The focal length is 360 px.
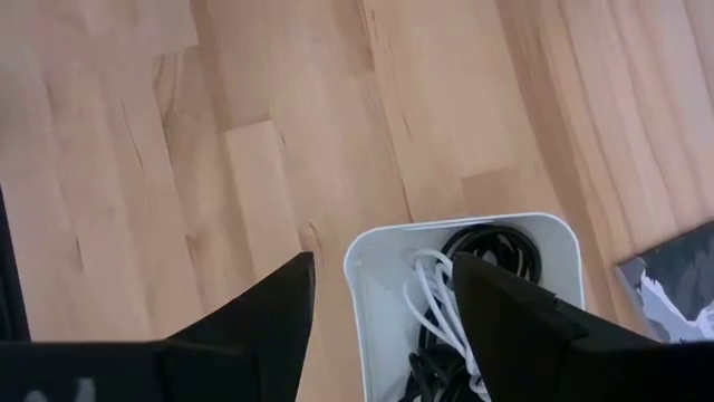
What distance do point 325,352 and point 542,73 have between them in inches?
11.22

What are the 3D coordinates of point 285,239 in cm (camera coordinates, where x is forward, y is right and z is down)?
(29.1, -5.5, 2.9)

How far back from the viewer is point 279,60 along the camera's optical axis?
30.1 cm

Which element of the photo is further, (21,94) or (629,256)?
(21,94)

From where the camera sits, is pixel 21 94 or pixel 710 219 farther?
pixel 21 94

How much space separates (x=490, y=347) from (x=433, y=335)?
0.646ft

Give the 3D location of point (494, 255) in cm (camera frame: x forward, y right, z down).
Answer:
(26.4, 10.3, 3.8)

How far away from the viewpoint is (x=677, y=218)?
0.283m

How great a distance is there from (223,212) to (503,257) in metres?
0.219

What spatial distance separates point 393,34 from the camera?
298 mm

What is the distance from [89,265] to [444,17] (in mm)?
357

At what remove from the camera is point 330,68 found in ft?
0.982

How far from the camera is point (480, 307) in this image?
0.088 m

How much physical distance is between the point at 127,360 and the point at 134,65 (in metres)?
0.343

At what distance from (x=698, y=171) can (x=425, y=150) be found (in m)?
0.217

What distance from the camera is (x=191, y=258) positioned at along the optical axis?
0.961 feet

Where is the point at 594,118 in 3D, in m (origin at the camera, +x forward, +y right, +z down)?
(0.289, 0.194, -0.068)

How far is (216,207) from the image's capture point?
11.59 inches

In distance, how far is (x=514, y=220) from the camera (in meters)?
0.252

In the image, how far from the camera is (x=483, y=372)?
8.7 cm
